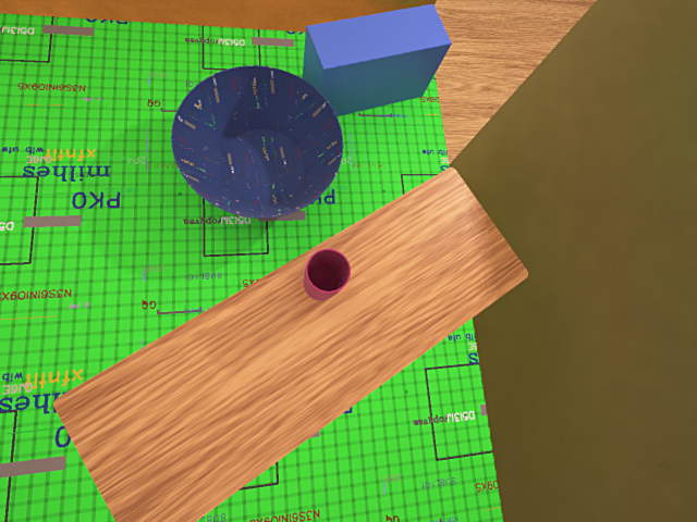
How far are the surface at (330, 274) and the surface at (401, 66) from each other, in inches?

13.0

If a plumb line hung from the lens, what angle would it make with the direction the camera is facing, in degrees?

16

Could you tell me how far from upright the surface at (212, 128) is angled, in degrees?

35

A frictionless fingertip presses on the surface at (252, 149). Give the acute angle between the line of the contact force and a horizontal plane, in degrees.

90

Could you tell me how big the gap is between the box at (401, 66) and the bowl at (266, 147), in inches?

0.3

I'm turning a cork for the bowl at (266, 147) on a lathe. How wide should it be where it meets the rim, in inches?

8.8

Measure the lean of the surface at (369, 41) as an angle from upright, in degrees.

90

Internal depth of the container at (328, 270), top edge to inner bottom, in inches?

3.6

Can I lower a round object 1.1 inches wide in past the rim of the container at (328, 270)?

yes

